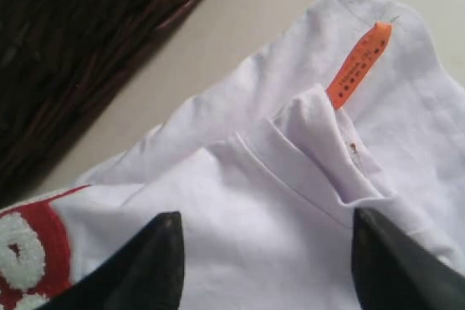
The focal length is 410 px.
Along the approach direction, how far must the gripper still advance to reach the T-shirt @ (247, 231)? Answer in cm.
7 centimetres

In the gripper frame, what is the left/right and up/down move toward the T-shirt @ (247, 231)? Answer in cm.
left: 1 centimetre and down: 4 centimetres

